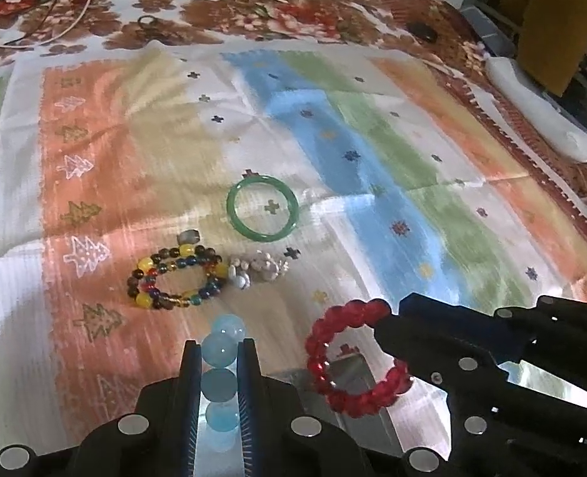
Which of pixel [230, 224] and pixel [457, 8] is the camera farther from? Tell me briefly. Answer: Comparing pixel [230, 224] with pixel [457, 8], the object at greater depth is pixel [457, 8].
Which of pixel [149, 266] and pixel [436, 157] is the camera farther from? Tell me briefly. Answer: Comparing pixel [149, 266] with pixel [436, 157], the object at greater depth is pixel [436, 157].
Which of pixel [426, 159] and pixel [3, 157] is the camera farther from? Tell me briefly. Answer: Comparing pixel [426, 159] with pixel [3, 157], the object at greater depth is pixel [426, 159].
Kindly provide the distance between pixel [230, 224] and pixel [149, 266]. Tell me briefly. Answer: distance from pixel [230, 224] to pixel [149, 266] is roughly 9.3 cm
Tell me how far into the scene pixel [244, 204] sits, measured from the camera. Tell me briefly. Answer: The camera sees pixel [244, 204] at a depth of 38.9 cm.
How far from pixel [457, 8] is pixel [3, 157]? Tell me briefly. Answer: The vector from pixel [3, 157] to pixel [457, 8] has a length of 145.8 cm.
